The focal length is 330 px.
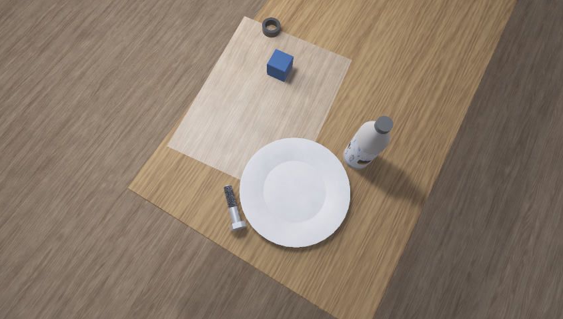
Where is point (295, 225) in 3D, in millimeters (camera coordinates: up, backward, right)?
(-143, -710, 29)

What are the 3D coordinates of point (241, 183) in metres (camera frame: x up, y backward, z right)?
(-0.053, -0.722, -0.090)

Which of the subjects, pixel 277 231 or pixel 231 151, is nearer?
pixel 277 231

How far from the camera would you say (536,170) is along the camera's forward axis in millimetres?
1543

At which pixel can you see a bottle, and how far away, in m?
[368, 143], 0.617 m

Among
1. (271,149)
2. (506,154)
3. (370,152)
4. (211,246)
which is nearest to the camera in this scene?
(370,152)

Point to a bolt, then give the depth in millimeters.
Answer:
(233, 209), 696 millimeters

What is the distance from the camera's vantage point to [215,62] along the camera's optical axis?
64.93 inches

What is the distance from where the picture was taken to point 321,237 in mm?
695

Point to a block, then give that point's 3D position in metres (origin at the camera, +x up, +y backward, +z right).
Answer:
(279, 65), at (0.222, -0.775, -0.004)

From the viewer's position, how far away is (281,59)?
0.780 meters

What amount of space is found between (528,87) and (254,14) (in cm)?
146.4

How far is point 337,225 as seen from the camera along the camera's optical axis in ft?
2.306

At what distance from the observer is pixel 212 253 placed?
54.42 inches

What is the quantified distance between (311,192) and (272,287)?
2.541 ft

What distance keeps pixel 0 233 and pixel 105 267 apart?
474 millimetres

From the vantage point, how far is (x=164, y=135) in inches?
60.14

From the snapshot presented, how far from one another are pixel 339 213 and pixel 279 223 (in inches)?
5.21

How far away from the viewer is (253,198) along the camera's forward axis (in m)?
0.718

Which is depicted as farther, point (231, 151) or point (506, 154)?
point (506, 154)
